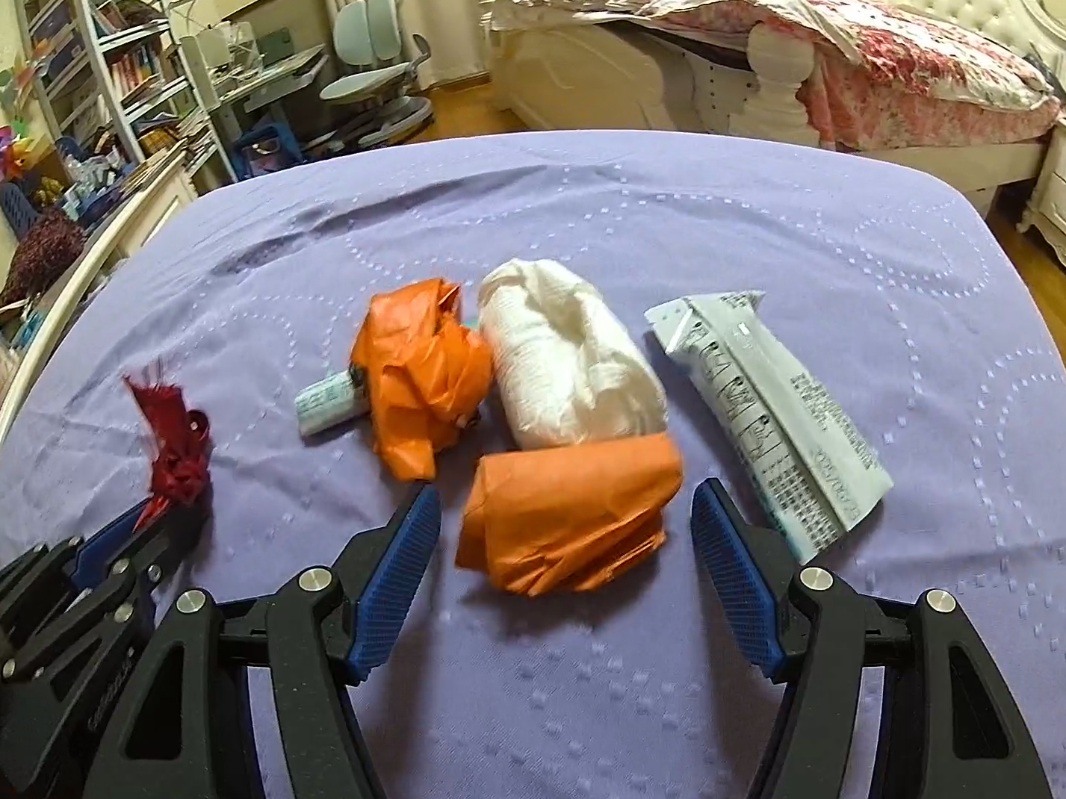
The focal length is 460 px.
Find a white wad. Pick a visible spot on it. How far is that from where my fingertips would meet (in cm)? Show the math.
Where the fingertips would meet: at (572, 499), depth ≈ 12.9 cm
White wad: at (567, 361), depth ≈ 12.2 cm
Ahead = object depth - fingertip depth = 12.2 - 12.9 = -0.7 cm
Right of the fingertips ≈ -0.1 cm
Down from the fingertips ≈ -3.9 cm
Straight-line distance = sqrt(ahead^2 + right^2 + down^2) = sqrt((-0.7)^2 + (-0.1)^2 + (-3.9)^2) = 4.0 cm
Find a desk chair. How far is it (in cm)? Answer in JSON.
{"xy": [373, 85], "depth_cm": 164.6}
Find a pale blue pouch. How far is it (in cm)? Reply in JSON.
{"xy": [776, 414], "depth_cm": 11.2}
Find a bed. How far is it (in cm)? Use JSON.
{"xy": [828, 48], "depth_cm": 41.5}
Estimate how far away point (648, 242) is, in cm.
19.7
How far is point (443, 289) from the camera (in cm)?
14.3
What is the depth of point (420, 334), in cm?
12.6
